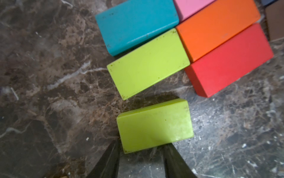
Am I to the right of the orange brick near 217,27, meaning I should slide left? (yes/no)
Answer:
no
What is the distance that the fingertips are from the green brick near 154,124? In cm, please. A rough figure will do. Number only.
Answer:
3
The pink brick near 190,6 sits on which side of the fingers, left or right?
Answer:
right
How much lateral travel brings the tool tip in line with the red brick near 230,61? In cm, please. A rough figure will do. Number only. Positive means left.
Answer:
-7
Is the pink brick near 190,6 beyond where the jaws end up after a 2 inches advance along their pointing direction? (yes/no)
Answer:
no
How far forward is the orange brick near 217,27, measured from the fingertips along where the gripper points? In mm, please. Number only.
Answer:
26
